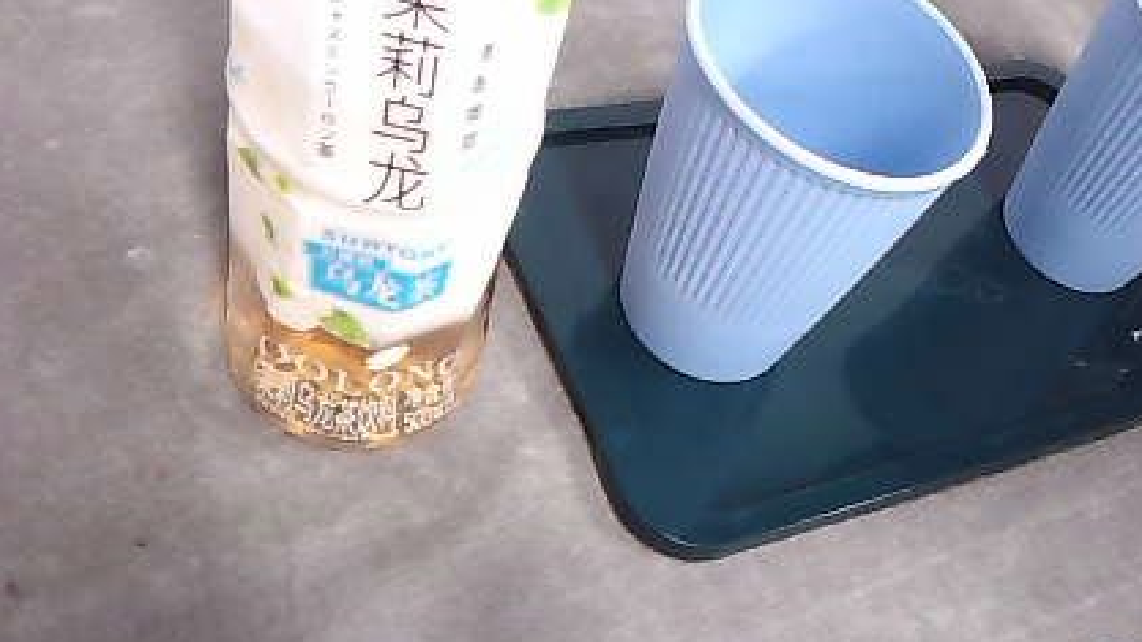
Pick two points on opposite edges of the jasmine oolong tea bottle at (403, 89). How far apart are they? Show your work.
Actual span ≈ 6.2 cm
Endpoints: (227, 87), (547, 91)
Span in pixels = sqrt((547 - 227)^2 + (91 - 87)^2) = 320 px
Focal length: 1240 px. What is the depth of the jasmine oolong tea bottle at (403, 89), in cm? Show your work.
Depth = focal length * actual span / span in pixels = 1240 * 6.2 / 320 = 24.0 cm
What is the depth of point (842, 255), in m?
0.317
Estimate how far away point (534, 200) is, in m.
0.388
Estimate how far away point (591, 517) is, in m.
0.343
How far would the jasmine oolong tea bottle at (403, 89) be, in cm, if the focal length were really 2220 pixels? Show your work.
Depth = focal length * actual span / span in pixels = 2220 * 6.2 / 320 = 43.0 cm
